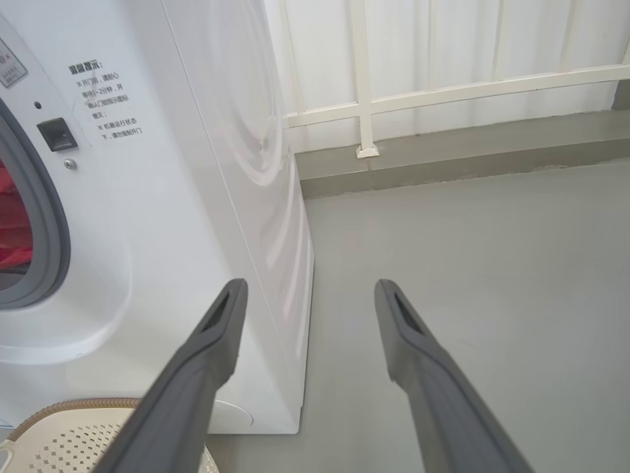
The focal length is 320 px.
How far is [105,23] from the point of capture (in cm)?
16.8

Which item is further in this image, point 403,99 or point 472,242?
point 403,99

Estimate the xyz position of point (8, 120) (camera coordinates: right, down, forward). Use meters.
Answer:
(-0.227, -0.086, 0.218)

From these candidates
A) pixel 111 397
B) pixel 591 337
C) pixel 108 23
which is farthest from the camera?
pixel 591 337

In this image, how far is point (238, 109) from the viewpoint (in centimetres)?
31.3

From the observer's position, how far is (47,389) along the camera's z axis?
0.411 meters

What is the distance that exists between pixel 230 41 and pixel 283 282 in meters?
0.291

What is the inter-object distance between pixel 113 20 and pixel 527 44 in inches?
43.81

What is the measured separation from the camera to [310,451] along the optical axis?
44.7cm

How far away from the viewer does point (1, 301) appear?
33.5 cm

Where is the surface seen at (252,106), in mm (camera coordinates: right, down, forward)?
(-72, -147, 358)

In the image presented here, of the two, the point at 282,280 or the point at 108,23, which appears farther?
the point at 282,280

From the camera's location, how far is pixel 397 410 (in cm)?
47.3

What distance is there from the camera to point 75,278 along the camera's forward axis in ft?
1.013

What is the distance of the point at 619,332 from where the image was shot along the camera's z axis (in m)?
0.510

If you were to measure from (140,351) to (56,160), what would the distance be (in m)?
0.215

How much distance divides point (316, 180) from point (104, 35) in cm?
84.1
